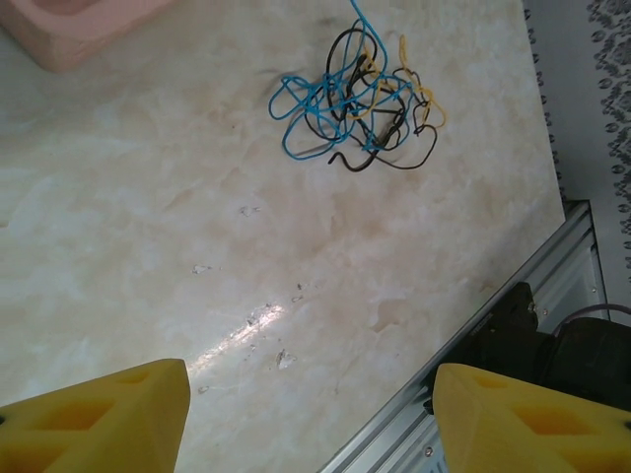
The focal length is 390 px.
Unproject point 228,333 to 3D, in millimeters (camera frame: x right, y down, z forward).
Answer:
(-55, 64, 266)

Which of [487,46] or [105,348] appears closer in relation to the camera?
[105,348]

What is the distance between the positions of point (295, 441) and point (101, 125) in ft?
0.852

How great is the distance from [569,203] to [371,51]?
44.3 centimetres

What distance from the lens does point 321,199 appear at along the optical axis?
0.307 metres

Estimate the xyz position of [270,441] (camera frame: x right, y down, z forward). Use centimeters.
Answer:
(-2.8, 15.0, 28.7)

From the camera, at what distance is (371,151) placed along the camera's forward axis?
334 millimetres

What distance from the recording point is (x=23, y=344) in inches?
7.97

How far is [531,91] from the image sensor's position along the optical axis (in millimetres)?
483

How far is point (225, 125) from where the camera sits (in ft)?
0.856

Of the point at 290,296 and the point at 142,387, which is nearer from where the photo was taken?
the point at 142,387

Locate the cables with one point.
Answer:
(359, 99)

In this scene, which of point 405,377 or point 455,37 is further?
point 455,37

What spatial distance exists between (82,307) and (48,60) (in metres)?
0.131

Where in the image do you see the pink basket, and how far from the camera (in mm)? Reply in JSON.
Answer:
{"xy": [70, 30], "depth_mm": 141}

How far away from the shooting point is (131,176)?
22.9 centimetres

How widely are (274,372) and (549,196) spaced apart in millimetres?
444

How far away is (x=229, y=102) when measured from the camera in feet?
0.860

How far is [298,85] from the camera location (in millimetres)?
292
